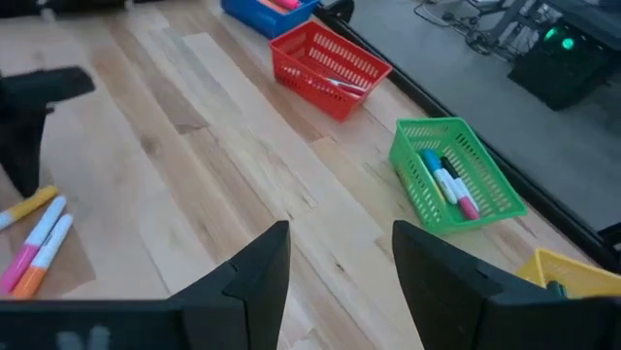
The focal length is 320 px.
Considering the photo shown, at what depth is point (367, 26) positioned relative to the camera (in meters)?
2.45

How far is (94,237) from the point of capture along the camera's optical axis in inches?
11.29

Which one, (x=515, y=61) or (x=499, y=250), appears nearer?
(x=499, y=250)

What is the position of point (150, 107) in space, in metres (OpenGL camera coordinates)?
(-0.200, 0.086, -0.390)

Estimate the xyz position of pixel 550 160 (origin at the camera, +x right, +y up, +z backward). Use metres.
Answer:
(1.545, 0.099, -2.011)

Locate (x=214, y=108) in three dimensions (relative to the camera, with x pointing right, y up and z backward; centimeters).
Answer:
(-12.7, 8.9, -41.4)

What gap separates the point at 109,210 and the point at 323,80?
11.43 inches

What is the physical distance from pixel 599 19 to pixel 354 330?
2.99 metres

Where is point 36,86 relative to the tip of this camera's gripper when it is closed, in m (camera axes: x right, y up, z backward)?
(-0.196, 0.079, -0.102)

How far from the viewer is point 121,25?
466 millimetres

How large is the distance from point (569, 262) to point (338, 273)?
0.25m

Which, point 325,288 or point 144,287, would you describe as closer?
point 144,287

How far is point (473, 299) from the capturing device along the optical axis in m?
0.06

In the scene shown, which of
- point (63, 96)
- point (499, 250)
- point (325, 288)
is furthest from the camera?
point (499, 250)

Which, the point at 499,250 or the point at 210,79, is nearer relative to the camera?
the point at 499,250

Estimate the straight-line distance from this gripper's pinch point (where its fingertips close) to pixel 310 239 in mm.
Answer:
233

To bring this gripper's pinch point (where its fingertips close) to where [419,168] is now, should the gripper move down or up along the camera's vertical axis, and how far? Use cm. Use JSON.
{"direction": "up", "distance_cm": 2.7}

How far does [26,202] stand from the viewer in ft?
0.93

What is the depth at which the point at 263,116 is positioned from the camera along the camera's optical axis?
1.398 ft

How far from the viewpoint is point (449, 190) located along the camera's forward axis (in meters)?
0.41

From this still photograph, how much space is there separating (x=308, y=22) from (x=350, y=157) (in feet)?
0.75

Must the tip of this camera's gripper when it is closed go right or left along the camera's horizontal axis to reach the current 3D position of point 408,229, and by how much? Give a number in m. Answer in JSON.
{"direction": "right", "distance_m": 0.019}

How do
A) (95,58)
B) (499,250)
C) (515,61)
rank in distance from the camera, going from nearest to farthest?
(499,250) → (95,58) → (515,61)

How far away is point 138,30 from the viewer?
46.9 cm

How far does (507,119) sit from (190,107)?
7.750 ft

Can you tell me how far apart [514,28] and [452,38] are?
24.13 inches

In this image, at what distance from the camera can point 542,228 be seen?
0.43 m
